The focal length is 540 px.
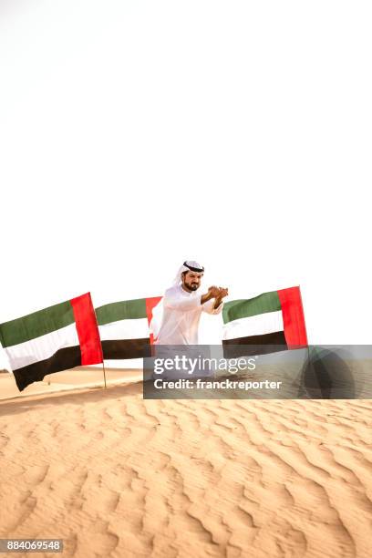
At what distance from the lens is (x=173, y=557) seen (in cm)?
297

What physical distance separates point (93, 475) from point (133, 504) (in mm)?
630

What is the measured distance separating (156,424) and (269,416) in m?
1.31

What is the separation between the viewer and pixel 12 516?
3.54m

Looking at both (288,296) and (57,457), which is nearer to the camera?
(57,457)

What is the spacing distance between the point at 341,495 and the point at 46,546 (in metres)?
1.93

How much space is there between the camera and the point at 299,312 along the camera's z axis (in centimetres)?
953

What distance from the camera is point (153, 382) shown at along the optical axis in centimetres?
799

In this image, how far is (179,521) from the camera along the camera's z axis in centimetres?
338

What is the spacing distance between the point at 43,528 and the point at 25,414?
3.24 meters

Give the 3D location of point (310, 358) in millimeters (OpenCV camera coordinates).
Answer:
(1781, 1142, 7754)

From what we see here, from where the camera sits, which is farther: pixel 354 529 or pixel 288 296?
pixel 288 296

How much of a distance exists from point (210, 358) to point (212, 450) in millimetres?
3895

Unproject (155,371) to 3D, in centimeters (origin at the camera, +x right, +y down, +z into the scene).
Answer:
(-46, 140, 823)

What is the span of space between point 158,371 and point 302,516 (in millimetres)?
4970

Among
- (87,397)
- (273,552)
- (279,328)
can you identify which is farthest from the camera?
(279,328)

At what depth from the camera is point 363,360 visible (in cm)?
1934

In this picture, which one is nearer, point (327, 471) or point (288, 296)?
point (327, 471)

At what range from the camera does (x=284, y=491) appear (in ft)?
12.2

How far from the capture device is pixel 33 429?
5586 millimetres

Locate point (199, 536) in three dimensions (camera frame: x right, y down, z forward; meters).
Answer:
(0.08, 1.51, 3.18)

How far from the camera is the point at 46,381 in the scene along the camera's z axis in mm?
11641

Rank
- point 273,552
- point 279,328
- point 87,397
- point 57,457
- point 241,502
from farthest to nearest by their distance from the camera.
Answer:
point 279,328
point 87,397
point 57,457
point 241,502
point 273,552
